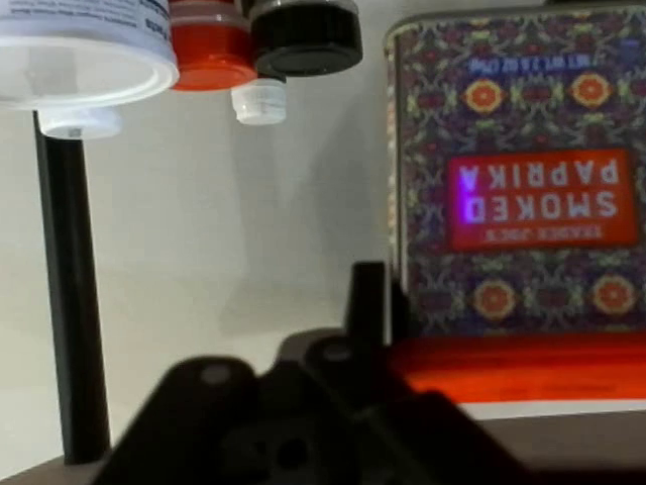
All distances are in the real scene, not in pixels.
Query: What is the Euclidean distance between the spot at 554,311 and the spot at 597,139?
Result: Somewhere around 3.7cm.
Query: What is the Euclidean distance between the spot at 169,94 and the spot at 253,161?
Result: Somewhere around 9.1cm.
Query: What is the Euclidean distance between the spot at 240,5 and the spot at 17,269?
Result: Somewhere around 43.1cm.
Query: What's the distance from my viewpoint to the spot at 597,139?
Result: Depth: 14.4cm.
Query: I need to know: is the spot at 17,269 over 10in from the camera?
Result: Yes.
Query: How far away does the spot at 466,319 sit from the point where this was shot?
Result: I'd estimate 13.8cm.
